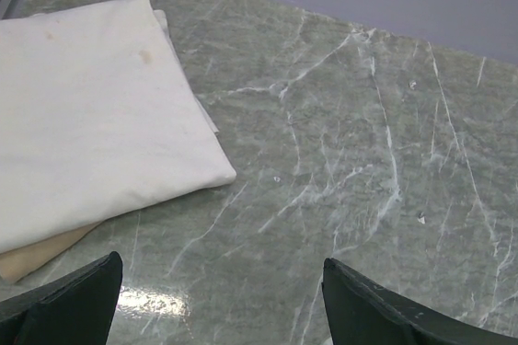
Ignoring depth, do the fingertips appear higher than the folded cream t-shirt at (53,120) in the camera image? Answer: No.
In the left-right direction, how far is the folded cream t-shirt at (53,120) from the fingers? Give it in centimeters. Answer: Approximately 15.8 cm left.
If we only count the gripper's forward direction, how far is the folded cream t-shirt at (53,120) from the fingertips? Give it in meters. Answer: 0.189 m ahead.
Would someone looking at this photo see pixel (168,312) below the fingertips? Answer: Yes.
